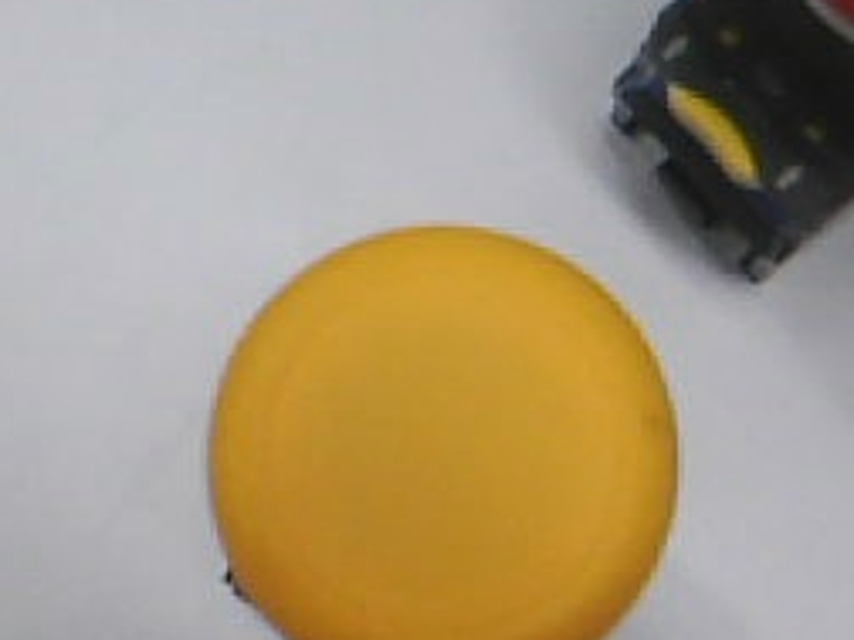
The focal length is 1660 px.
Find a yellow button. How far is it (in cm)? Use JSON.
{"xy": [445, 411], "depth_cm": 13.2}
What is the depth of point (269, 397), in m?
0.132
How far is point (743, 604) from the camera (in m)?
0.204
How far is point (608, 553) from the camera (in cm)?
13.0
